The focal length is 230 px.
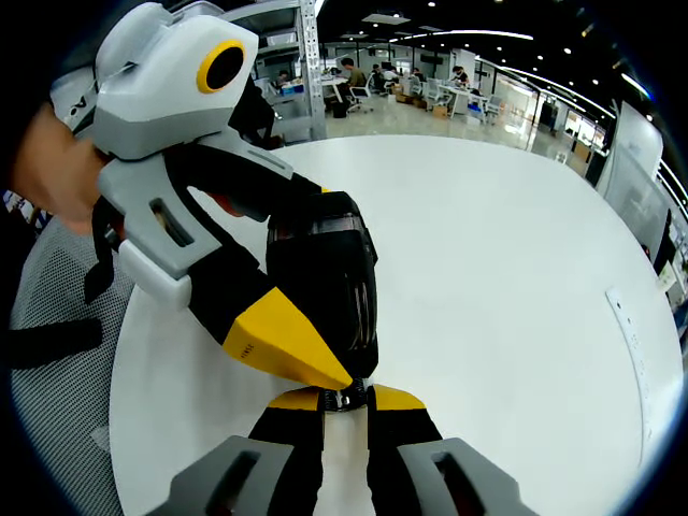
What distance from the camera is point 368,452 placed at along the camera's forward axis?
0.338 ft

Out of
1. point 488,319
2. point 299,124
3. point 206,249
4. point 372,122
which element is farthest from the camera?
point 372,122

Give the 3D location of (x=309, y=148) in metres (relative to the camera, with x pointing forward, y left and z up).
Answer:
(0.382, 0.073, 0.237)

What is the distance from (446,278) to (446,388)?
0.089 meters

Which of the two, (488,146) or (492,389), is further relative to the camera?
(488,146)

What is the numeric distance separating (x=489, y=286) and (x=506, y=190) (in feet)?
0.682

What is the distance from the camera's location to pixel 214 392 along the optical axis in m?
0.125

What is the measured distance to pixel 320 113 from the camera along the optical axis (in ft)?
2.400

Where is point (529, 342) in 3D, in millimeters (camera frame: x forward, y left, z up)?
(133, -146, -55)

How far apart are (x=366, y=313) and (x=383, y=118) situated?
4.066 metres

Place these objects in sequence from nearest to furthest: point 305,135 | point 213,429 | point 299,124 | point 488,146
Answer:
point 213,429 → point 488,146 → point 299,124 → point 305,135

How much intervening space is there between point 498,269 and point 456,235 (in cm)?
5.4

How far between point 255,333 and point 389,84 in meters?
5.795

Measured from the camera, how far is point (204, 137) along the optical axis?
0.323 ft

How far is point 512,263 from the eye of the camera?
0.182m

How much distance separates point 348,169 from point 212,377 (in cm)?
30.5

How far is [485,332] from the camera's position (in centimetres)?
14.4

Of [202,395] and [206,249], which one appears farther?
[202,395]

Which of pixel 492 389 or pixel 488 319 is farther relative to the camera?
pixel 488 319

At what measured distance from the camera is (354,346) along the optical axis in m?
0.102

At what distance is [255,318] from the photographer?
6.7 centimetres

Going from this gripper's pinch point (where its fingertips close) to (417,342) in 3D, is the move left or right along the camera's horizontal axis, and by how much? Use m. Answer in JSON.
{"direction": "right", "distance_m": 0.044}

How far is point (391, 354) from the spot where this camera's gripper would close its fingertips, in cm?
3.1

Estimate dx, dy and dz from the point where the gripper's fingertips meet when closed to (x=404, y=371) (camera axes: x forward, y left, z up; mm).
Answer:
(8, -33, -1)

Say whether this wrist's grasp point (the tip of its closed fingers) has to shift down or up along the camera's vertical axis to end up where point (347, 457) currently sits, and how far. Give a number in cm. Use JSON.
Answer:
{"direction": "down", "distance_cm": 4.6}

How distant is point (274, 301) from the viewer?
74 millimetres

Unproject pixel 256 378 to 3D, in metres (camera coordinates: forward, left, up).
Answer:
(0.133, 0.061, -0.071)
